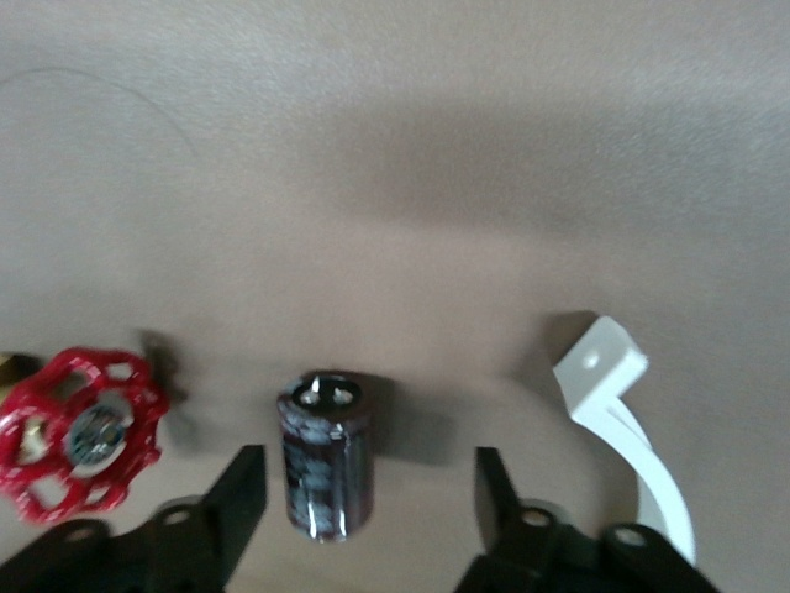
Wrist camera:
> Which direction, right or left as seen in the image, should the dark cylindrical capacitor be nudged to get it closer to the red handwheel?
left
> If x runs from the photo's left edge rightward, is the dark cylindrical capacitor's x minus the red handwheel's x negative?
no
